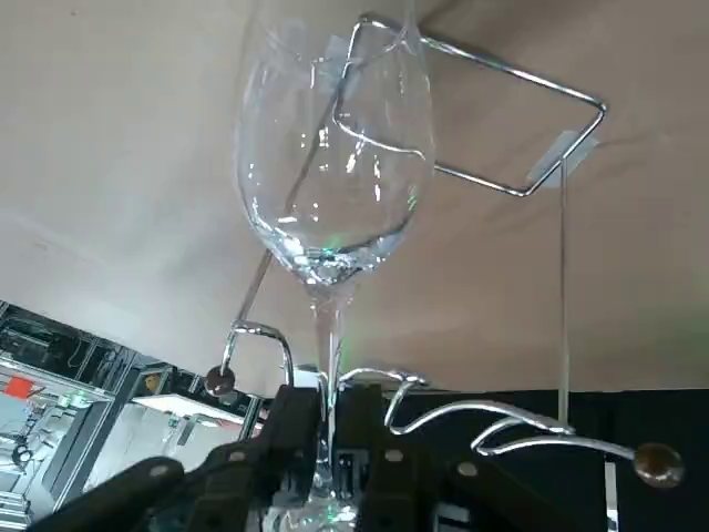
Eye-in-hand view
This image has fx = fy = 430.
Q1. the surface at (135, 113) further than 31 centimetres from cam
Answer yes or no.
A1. yes

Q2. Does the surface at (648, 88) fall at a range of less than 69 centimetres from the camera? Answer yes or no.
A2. yes

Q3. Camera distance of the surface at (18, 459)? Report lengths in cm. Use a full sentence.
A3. The camera is separated from the surface at (18, 459) by 452.8 centimetres.

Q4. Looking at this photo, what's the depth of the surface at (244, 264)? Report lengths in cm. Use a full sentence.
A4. Seen from the camera, the surface at (244, 264) lies at a depth of 70.6 centimetres.

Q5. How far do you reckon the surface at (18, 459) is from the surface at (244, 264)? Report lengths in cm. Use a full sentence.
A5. Measured point to point, the surface at (18, 459) and the surface at (244, 264) are 551.6 centimetres apart.

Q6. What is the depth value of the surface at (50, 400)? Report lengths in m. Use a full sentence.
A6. The depth of the surface at (50, 400) is 4.782 metres.

